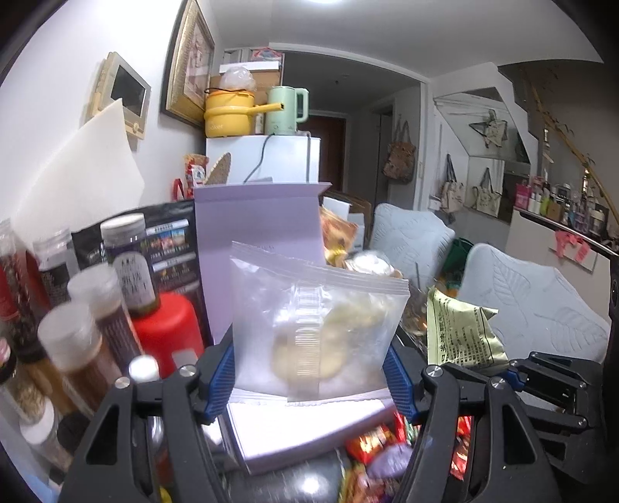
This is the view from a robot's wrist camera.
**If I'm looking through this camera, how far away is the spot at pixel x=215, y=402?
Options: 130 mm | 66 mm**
66 mm

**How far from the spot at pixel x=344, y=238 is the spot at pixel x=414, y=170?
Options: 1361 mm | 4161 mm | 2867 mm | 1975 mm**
1975 mm

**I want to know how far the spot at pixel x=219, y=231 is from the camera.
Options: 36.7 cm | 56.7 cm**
36.7 cm

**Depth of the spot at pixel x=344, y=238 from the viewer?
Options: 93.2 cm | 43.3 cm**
43.3 cm

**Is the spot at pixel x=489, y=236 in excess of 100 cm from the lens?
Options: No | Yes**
Yes

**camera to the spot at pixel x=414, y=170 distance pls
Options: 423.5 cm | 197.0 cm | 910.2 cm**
197.0 cm

